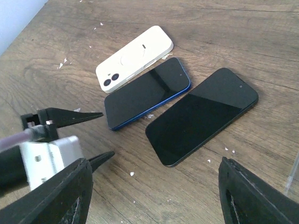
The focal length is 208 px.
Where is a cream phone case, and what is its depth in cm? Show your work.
Location: (135, 58)
Endpoints: (99, 82), (167, 35)
Size in pixels = √((167 − 99)² + (82 − 35)²) = 83 px
True size ≈ 15.1 cm
Depth = focal length × true size / size in pixels = 208 × 15.1 / 83 = 37.8 cm
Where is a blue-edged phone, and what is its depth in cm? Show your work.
Location: (147, 92)
Endpoints: (106, 116), (184, 71)
Size in pixels = √((184 − 106)² + (116 − 71)²) = 90 px
True size ≈ 14.6 cm
Depth = focal length × true size / size in pixels = 208 × 14.6 / 90 = 33.7 cm
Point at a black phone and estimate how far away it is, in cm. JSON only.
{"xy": [201, 115], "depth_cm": 27.0}
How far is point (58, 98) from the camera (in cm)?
43.5
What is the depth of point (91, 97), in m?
0.393
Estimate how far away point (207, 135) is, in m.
0.254
